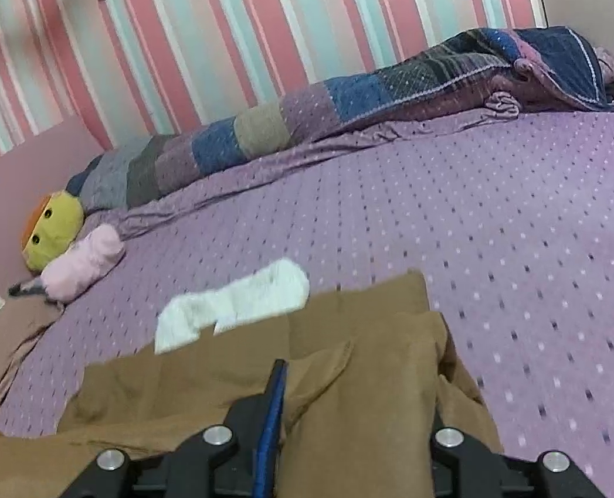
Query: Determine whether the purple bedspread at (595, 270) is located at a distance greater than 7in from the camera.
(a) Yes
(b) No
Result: a
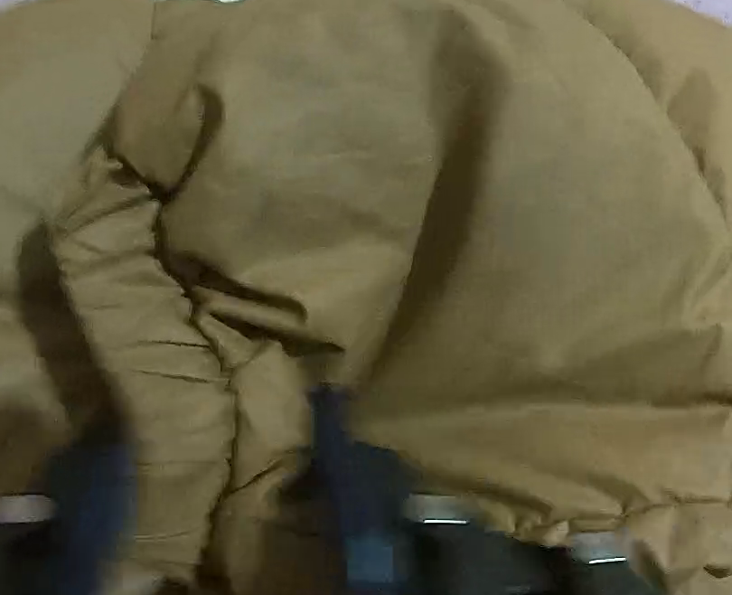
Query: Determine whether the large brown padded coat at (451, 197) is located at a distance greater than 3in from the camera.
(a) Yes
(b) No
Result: a
